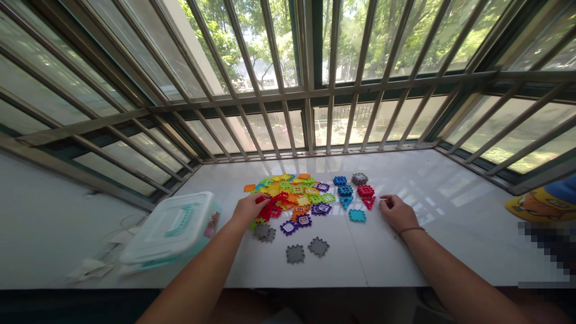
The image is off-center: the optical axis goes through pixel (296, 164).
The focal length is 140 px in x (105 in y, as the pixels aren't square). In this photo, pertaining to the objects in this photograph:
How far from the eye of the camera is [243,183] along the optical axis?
91.4cm

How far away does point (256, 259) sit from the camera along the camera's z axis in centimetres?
41.3

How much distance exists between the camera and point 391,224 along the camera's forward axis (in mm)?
434

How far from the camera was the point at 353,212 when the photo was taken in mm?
501

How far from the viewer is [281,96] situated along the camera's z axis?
55.9 centimetres

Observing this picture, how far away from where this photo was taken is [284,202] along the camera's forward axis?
56.0 cm

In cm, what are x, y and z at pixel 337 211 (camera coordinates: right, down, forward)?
(17.5, 26.9, 59.7)

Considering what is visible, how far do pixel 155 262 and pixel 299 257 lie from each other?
1.172 ft

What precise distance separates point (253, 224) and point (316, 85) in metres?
0.754

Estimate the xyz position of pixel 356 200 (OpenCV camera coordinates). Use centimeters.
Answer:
(23.0, 18.4, 54.2)

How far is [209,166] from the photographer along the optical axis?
2.919ft

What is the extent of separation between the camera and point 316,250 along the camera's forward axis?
41.2 cm

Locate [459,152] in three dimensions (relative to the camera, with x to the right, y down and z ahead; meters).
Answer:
(0.831, -0.083, 0.712)

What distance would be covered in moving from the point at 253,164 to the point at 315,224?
0.602 m

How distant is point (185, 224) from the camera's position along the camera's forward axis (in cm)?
41.3

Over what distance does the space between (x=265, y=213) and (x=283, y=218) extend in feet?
0.244

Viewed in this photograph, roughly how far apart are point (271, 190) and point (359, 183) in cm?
38.0
